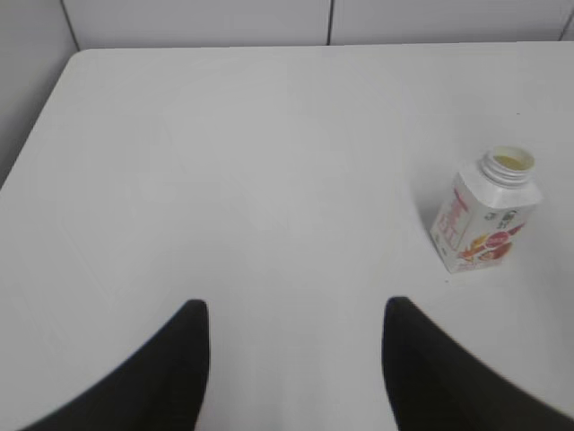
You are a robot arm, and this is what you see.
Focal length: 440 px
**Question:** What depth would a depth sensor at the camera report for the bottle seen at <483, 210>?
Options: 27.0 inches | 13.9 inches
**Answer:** 13.9 inches

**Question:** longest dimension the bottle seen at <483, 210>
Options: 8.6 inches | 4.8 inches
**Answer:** 4.8 inches

